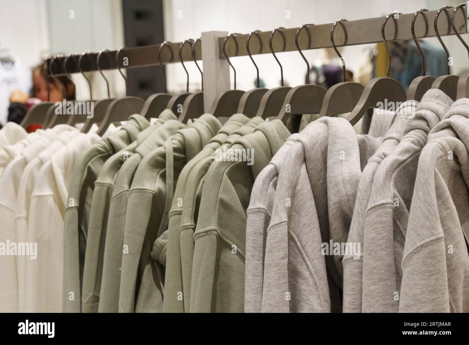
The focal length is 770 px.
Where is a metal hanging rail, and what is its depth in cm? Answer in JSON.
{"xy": [131, 55], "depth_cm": 205.4}
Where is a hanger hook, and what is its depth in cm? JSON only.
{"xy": [438, 33], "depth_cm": 158.5}
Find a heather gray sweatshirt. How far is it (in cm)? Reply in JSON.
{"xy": [395, 207], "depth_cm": 129.7}
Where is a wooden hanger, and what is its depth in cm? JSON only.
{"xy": [379, 88], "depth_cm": 159.9}
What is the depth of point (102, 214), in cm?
161.7
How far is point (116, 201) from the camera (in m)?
1.581
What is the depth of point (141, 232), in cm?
153.0
